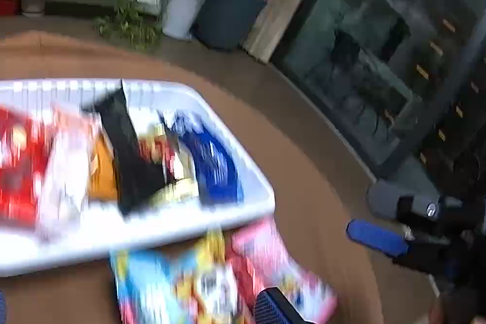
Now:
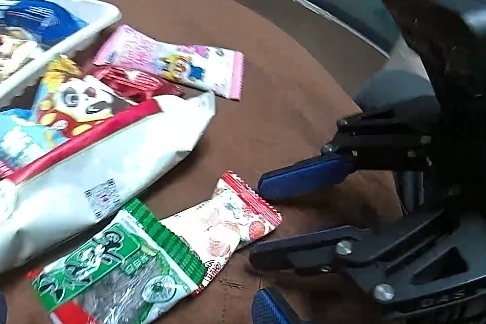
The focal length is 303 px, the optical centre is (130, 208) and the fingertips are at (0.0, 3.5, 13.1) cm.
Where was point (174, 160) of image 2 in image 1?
out of view
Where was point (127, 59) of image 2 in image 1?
[259, 259]
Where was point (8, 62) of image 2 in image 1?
[169, 190]
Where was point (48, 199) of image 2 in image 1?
out of view
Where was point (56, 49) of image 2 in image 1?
[216, 216]
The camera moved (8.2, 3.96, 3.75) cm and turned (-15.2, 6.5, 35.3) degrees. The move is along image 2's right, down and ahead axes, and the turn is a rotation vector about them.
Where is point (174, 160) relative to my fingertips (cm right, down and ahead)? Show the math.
In image 1: out of view, so can't triangulate
Depth ≈ 18.0 cm
Right of the camera = (x − centre x) × depth ÷ focal length = (174 − 130) × 18.0 ÷ 303 = 2.6 cm
Down from the camera = (y − centre y) × depth ÷ focal length = (160 − 208) × 18.0 ÷ 303 = -2.9 cm
Offset = (right, down, depth) − fingertips = (2.6, -2.9, 18.0) − (0.0, 3.5, 13.1) = (2.6, -6.4, 4.9) cm
Is that point where the fingertips would close? no
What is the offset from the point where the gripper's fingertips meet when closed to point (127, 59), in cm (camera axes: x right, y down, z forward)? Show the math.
In image 1: (259, 259)
Lens distortion: too large to triangulate
Depth ≈ 25.3 cm
Right of the camera ≈ -0.4 cm
Down from the camera ≈ -13.6 cm
Offset = (right, down, depth) − fingertips = (-0.4, -13.6, 25.3) − (0.0, 3.5, 13.1) = (-0.4, -17.1, 12.2) cm
Is that point where the fingertips would close? no
